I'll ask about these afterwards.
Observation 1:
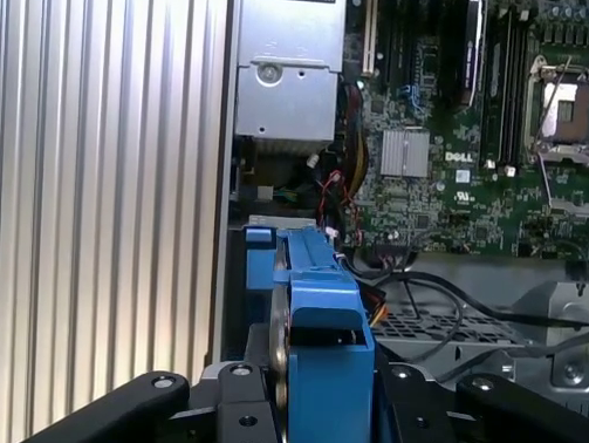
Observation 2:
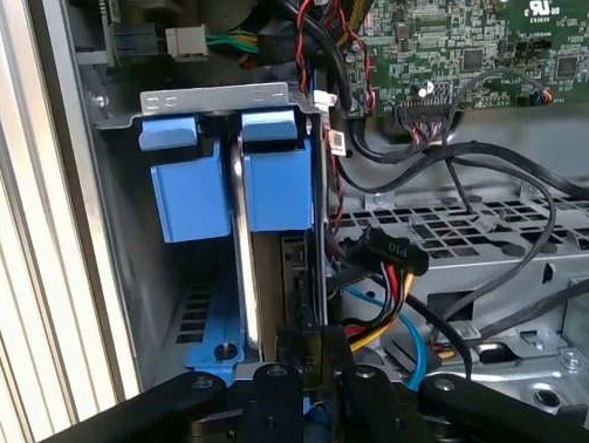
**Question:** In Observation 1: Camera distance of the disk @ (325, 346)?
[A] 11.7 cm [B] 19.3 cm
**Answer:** [A]

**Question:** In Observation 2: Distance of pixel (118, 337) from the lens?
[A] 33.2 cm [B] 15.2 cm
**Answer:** [B]

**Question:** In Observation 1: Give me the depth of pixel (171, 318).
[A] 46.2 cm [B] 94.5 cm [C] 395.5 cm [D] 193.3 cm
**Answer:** [A]

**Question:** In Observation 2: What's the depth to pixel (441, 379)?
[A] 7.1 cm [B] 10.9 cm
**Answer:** [B]

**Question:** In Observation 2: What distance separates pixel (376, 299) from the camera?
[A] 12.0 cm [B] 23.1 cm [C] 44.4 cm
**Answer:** [B]

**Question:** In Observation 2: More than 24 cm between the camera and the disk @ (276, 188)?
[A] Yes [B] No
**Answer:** [B]

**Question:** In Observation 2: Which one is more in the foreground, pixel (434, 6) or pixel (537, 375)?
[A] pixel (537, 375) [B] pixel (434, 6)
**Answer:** [A]

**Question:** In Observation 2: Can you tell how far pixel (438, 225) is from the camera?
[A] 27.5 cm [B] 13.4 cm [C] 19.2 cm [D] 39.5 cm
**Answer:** [A]

